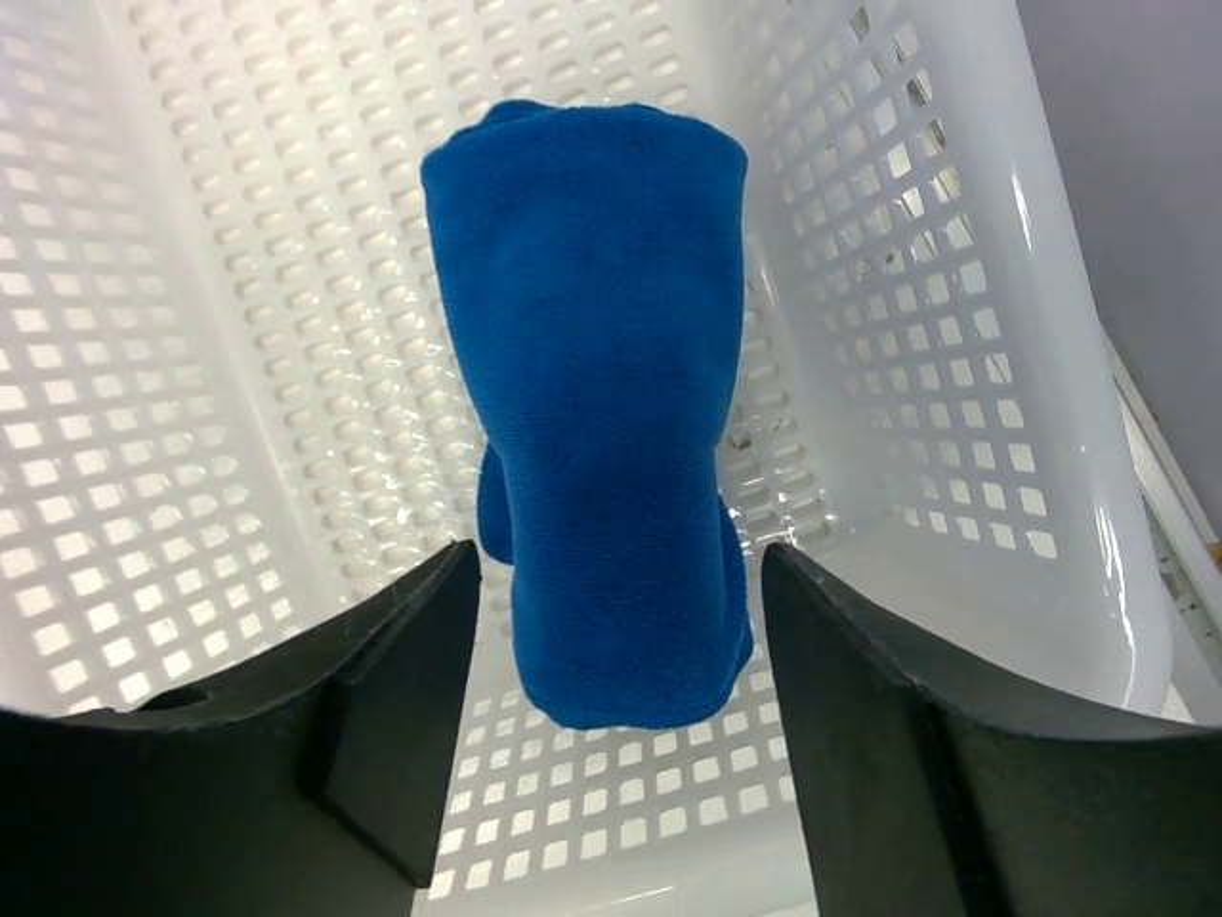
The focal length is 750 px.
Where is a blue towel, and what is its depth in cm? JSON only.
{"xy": [587, 224], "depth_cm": 18.5}
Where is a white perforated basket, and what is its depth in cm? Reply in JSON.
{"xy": [239, 444], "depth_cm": 25.5}
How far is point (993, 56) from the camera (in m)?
0.147
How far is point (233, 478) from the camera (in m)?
0.250
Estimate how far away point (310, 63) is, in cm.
24.8
